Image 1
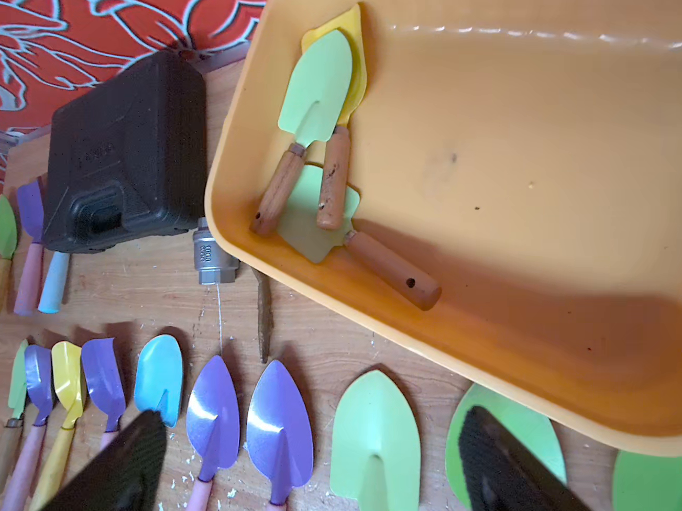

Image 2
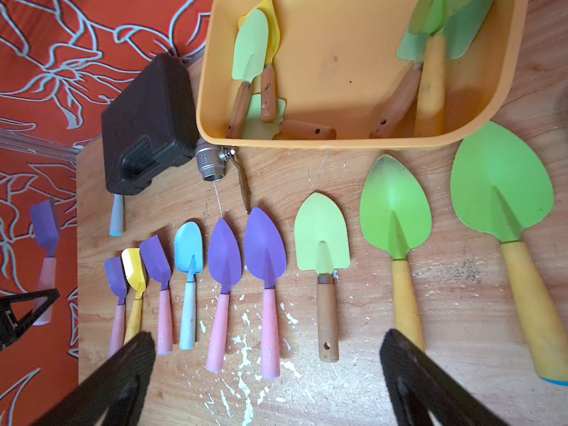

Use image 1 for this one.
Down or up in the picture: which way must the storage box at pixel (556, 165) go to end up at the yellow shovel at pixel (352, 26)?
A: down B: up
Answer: B
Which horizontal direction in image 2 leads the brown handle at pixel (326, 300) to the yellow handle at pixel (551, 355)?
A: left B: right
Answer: B
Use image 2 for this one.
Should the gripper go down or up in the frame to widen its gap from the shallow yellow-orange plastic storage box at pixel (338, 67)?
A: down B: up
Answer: A
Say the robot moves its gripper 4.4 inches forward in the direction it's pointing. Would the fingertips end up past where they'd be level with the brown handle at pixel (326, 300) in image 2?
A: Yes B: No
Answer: B
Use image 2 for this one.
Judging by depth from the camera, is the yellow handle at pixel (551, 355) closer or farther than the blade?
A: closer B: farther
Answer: A
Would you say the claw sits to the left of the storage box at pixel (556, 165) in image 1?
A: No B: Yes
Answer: B
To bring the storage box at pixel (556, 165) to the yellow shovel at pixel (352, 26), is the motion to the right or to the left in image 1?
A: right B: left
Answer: B
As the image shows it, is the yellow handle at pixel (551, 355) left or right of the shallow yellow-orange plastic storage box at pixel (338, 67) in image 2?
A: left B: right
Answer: B
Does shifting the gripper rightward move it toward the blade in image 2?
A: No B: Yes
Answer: A
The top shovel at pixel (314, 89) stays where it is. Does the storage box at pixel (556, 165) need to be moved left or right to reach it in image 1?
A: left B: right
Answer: A
